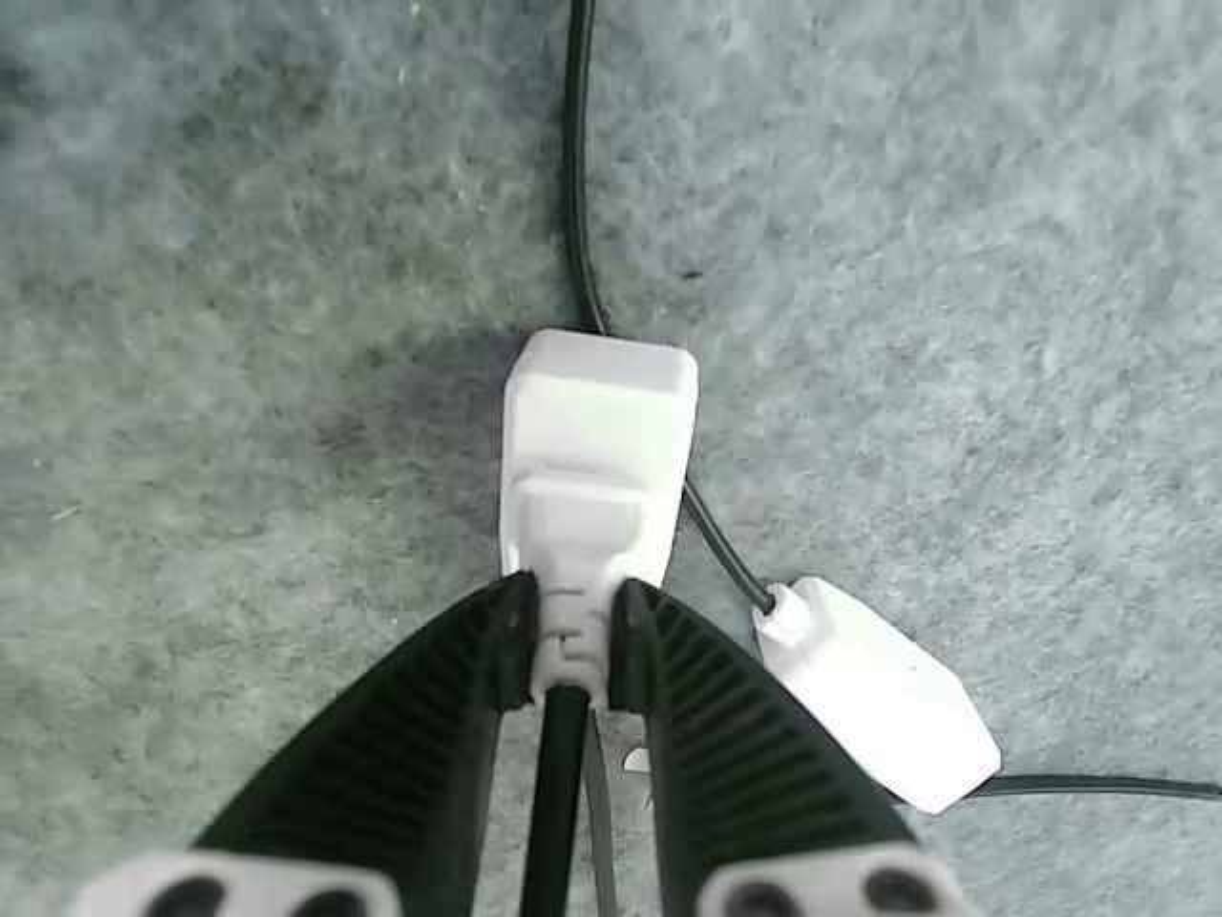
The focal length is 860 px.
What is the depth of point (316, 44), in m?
0.12
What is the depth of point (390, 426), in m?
0.15
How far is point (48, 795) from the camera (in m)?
0.18
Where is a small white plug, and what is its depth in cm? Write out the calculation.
Location: (888, 702)
Opposite edges: (775, 587), (974, 787)
Size in pixels = √((974 - 775)² + (787 - 587)²) = 282 px
Actual size ≈ 6.1 cm
Distance = focal length × actual size / size in pixels = 860 × 6.1 / 282 = 18.6 cm
